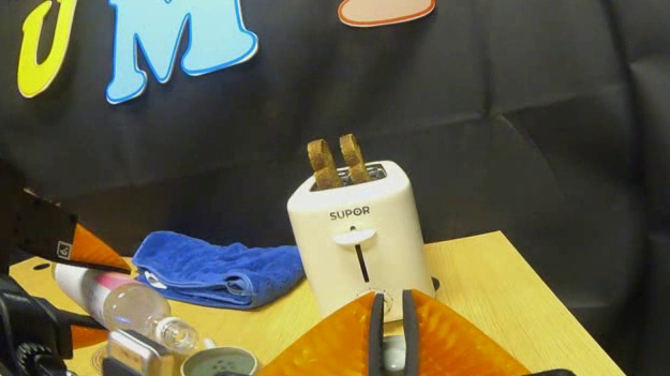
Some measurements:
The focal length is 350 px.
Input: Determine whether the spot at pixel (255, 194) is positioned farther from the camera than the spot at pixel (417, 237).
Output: Yes.
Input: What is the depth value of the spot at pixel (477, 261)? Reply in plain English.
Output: From where the picture was taken, the spot at pixel (477, 261) is about 0.423 meters away.
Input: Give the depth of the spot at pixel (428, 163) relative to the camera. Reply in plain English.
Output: The estimated depth of the spot at pixel (428, 163) from the camera is 0.523 meters.
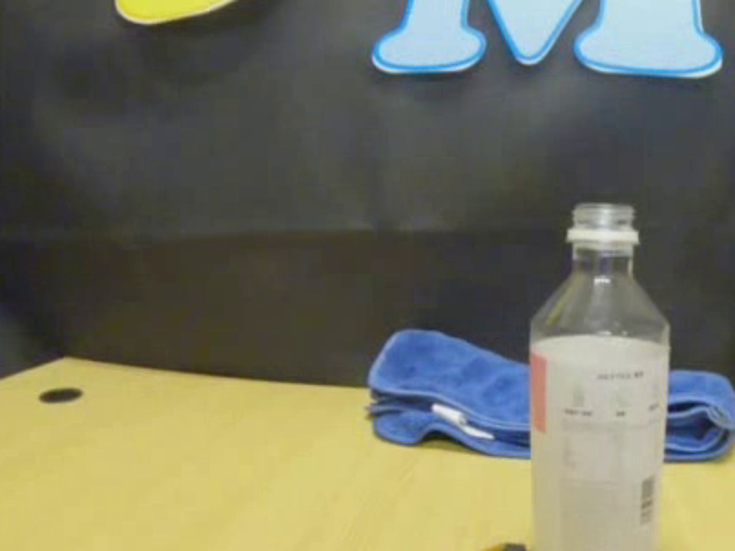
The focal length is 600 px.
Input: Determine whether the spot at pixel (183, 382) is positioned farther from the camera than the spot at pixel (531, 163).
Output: Yes.
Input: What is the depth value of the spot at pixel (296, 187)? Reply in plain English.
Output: From where the picture was taken, the spot at pixel (296, 187) is about 0.674 meters away.
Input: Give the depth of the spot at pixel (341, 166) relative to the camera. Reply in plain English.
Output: The estimated depth of the spot at pixel (341, 166) from the camera is 0.655 meters.
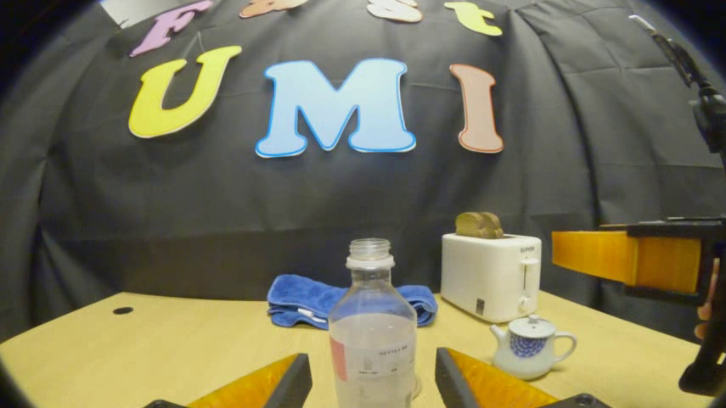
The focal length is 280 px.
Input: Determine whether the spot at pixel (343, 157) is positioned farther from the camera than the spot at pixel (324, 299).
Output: Yes.
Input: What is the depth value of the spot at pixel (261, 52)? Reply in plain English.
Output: From where the picture was taken, the spot at pixel (261, 52) is about 0.654 meters away.
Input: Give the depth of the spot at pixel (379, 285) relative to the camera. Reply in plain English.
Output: The estimated depth of the spot at pixel (379, 285) from the camera is 0.167 meters.
